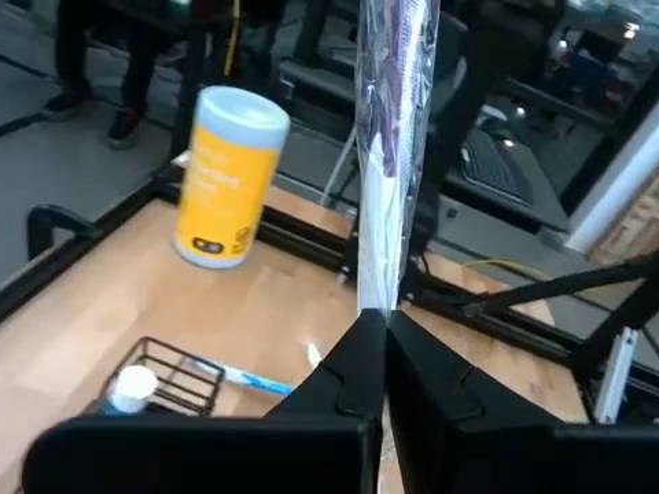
Q: Does the surface at (629, 147) fall at a range of less than 7m from the camera? Answer in JSON.
A: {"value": true}
Q: I'd like the distance from the camera to the surface at (100, 151). (Unit: m) Answer in JSON.
A: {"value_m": 2.24}
Q: depth from camera for the surface at (343, 120)
(Unit: m) Answer in JSON.
A: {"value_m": 1.04}
Q: Depth check: which is nearer the camera, the surface at (80, 66) or the surface at (170, 99)? Answer in JSON.
A: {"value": "surface at (80, 66)"}
Q: I want the depth gap: how far behind the surface at (169, 177) is the surface at (126, 150) in m? Answer in JSON.
A: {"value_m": 1.62}
Q: Next, the distance between the surface at (629, 147) and the surface at (80, 66). (Unit: m) Answer in JSON.
A: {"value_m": 3.55}
